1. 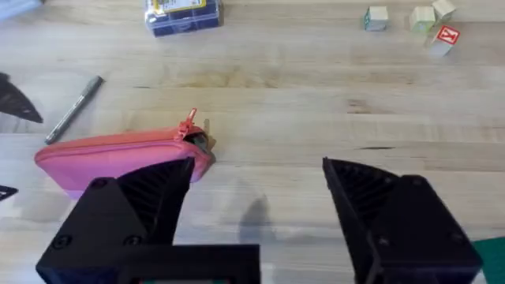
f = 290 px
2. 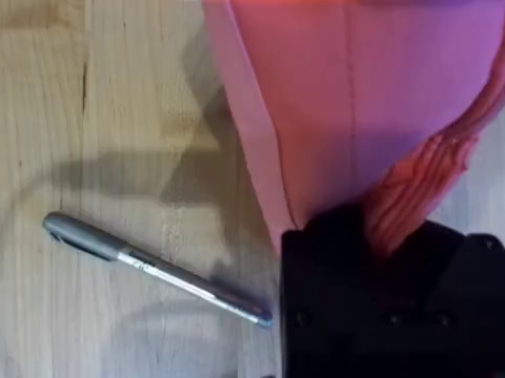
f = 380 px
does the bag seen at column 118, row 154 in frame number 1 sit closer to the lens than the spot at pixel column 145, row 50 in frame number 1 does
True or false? True.
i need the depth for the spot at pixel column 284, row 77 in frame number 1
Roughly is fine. Roughly 50 centimetres.
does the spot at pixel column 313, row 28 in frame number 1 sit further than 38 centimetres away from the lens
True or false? True.
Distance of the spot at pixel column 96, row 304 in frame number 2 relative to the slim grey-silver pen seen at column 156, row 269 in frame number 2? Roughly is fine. Just about 4 centimetres.
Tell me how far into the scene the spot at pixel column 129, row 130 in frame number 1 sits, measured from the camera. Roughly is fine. The camera is 49 centimetres from the spot at pixel column 129, row 130 in frame number 1.
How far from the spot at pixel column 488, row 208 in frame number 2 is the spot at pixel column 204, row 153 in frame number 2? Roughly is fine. Just about 20 centimetres.
